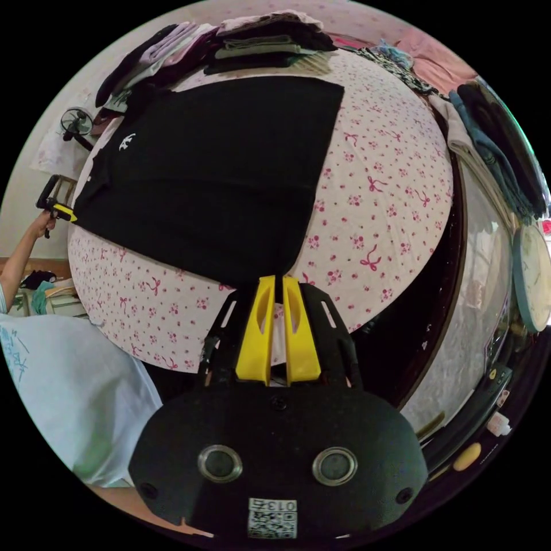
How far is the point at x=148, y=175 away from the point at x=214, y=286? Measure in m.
Roughly 0.256 meters in a straight line.
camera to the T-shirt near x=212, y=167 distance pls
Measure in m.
Depth: 0.190 meters.
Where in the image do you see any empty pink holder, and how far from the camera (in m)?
I'd need a view that shows the empty pink holder, and this one doesn't.
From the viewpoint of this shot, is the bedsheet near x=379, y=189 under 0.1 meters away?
no
